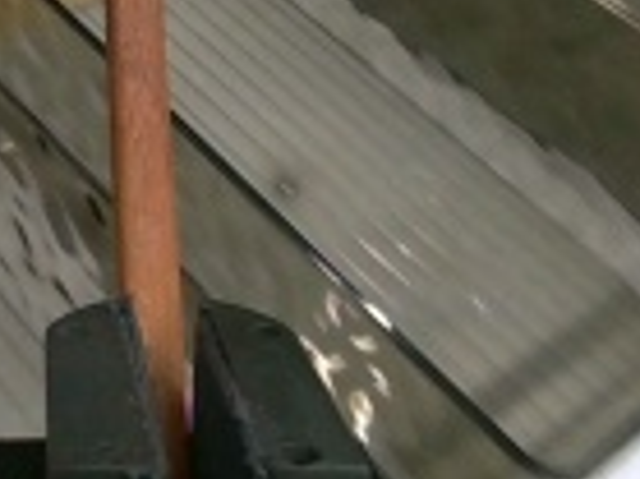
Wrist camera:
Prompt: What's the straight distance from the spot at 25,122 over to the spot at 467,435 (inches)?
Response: 5 in

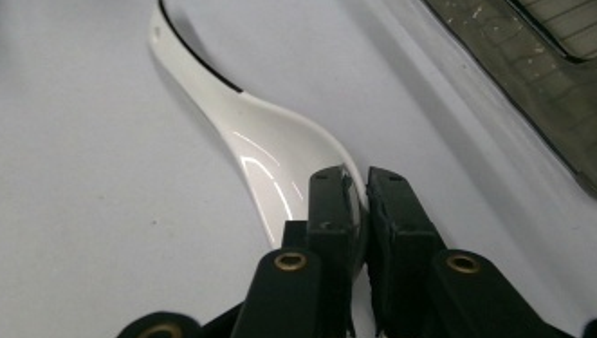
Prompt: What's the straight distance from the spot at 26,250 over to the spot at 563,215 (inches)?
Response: 7 in

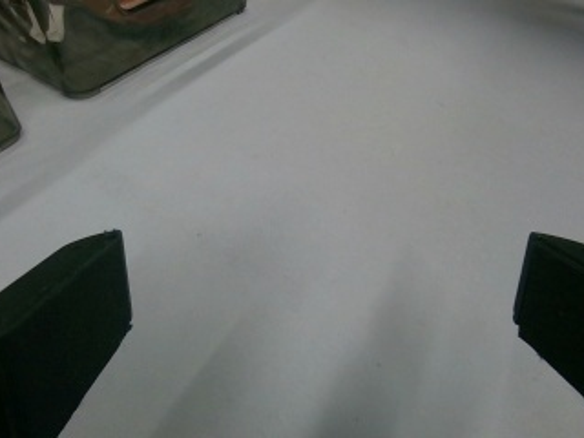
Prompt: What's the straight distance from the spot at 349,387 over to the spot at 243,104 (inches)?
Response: 6 in

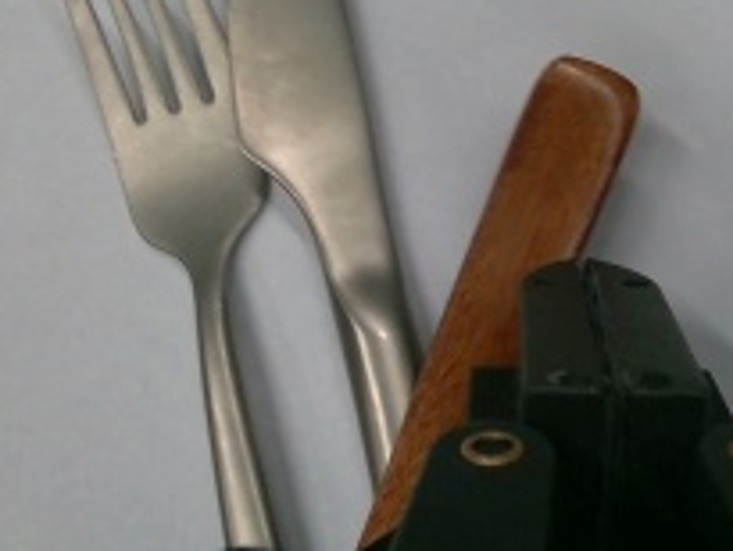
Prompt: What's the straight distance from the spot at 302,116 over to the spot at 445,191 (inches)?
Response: 1 in

